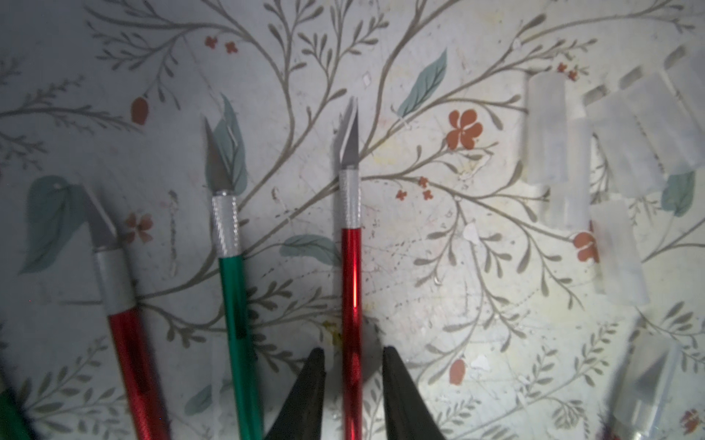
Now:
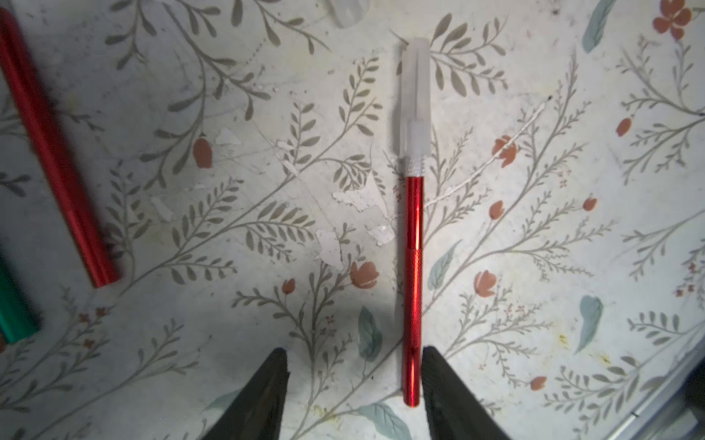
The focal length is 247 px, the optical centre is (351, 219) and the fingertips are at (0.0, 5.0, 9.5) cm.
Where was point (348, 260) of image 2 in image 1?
out of view
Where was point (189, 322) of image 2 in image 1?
out of view
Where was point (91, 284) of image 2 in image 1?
out of view
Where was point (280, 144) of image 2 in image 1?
[520, 378]
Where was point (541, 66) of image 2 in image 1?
out of view
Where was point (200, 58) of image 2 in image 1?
[483, 292]
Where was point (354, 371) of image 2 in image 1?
out of view
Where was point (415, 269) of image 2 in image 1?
out of view
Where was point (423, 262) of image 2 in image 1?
out of view
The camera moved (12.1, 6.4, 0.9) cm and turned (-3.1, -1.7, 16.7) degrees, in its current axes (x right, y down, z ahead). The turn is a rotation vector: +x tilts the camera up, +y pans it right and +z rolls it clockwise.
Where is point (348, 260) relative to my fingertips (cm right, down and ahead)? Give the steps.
Match in image 1: out of view, so can't triangulate
Estimated depth ≈ 10.7 cm
Right of the camera = (x - centre x) * depth / focal length = (348 - 351) * 10.7 / 247 = -0.1 cm
Down from the camera = (y - centre y) * depth / focal length = (260 - 219) * 10.7 / 247 = 1.8 cm
Offset = (right, down, depth) - fingertips = (-0.1, 1.8, 10.7) - (0.0, 5.0, 9.5) = (-0.1, -3.2, 1.2) cm
Between the fingers? no
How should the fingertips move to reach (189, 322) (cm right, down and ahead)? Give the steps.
Match in image 1: out of view, so can't triangulate
Estimated depth ≈ 10.2 cm
Right of the camera ≈ -6.7 cm
Down from the camera ≈ 4.0 cm
Offset = (right, down, depth) - fingertips = (-6.7, 4.0, 10.2) - (0.0, 5.0, 9.5) = (-6.7, -1.0, 0.7) cm
Between the fingers? no
